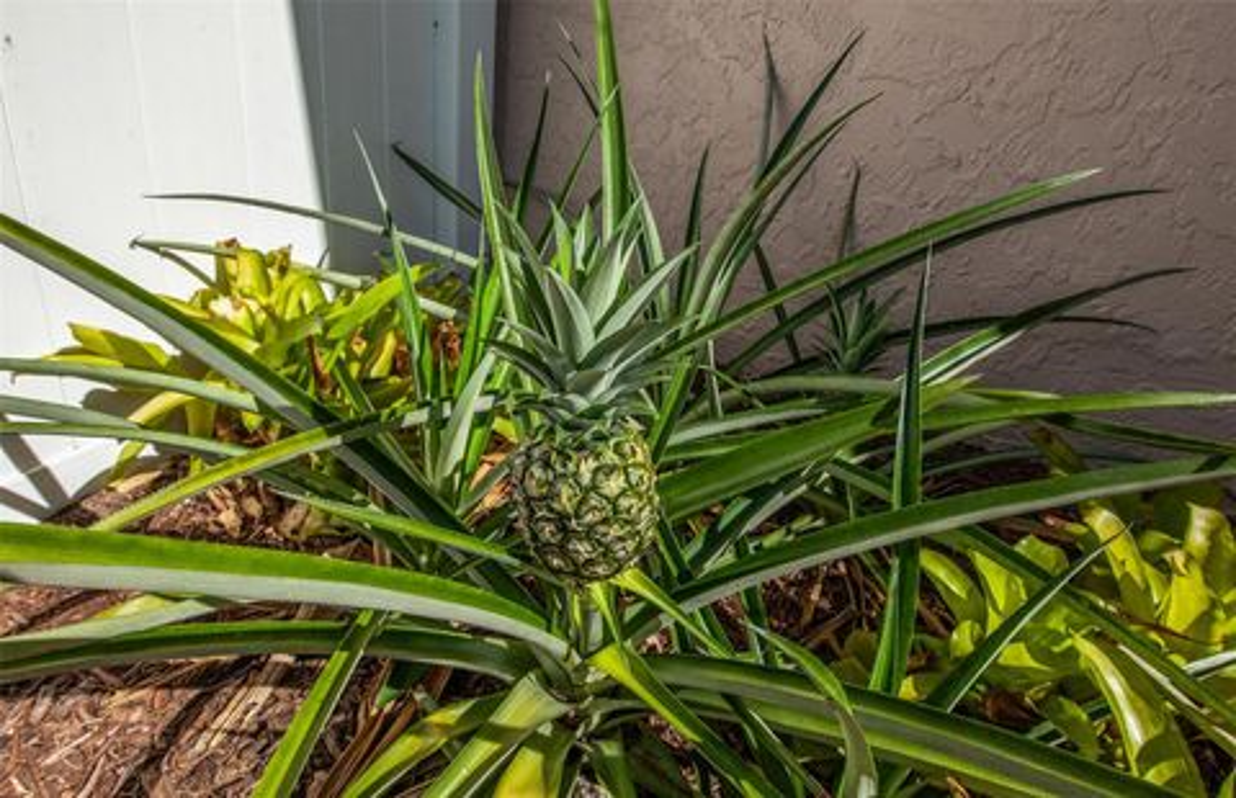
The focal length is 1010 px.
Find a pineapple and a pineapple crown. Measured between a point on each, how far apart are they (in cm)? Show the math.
Pineapple: at (585, 402), depth ≈ 74.9 cm
Pineapple crown: at (588, 317), depth ≈ 71.0 cm
Gap across the image ≈ 6.0 cm
Depth gap = 74.9 - 71.0 = 3.9 cm
Distance = √(gap across the image² + depth gap²) = √(6.0² + 3.9²) = 7.2 cm
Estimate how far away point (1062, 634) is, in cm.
95.1
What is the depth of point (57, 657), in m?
0.714
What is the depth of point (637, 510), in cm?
72.8
